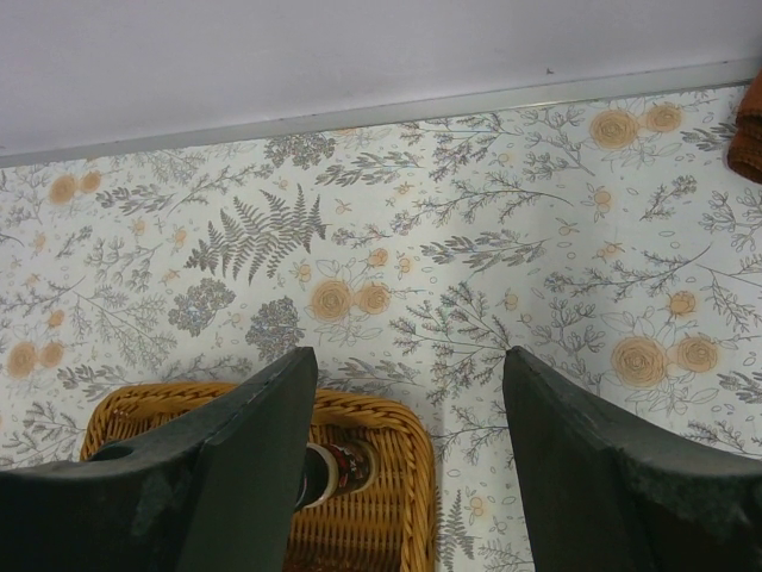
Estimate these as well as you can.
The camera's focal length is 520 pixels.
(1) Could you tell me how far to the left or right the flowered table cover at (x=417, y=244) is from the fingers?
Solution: Right: 0.7 cm.
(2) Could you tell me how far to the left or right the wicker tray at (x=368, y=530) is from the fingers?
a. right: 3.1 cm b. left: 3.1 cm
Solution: b. left: 3.1 cm
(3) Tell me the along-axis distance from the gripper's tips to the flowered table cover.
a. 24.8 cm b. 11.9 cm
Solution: a. 24.8 cm
